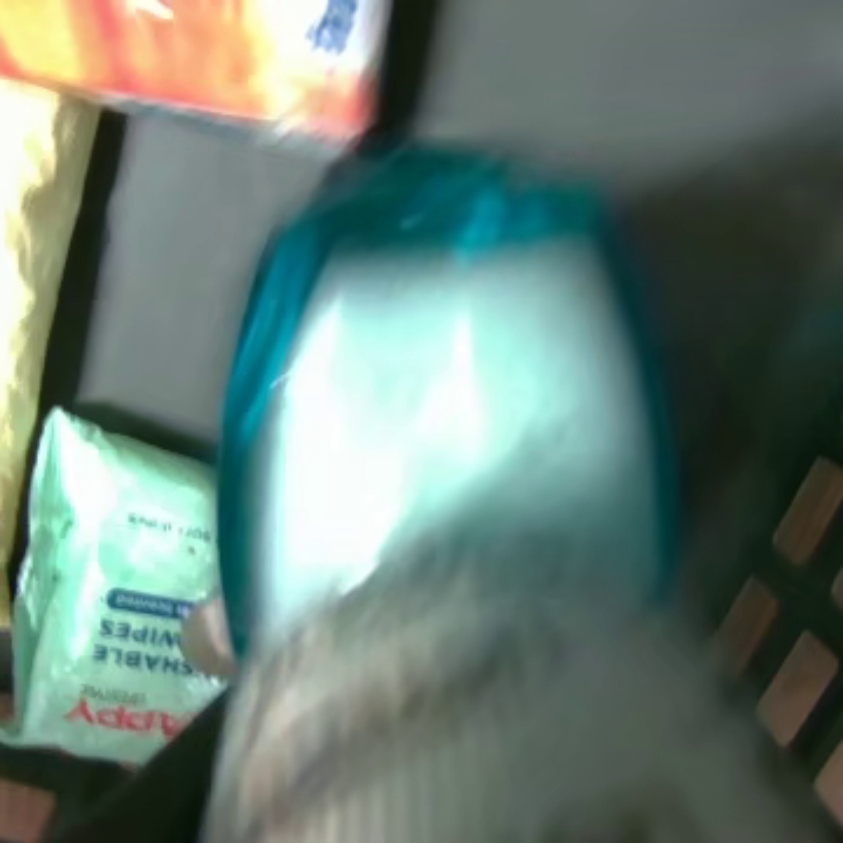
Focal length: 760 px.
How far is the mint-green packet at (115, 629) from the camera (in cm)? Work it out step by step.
Real size ≈ 7.5 cm
Endpoints: (85, 755), (158, 450)
Apparent size = √((158 − 85)² + (755 − 450)²) = 314 px
Depth = focal length × real size ÷ apparent size = 760 × 7.5 ÷ 314 = 18.2 cm
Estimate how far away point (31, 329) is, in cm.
16.8
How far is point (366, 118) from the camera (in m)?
0.163
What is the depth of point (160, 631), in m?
0.177
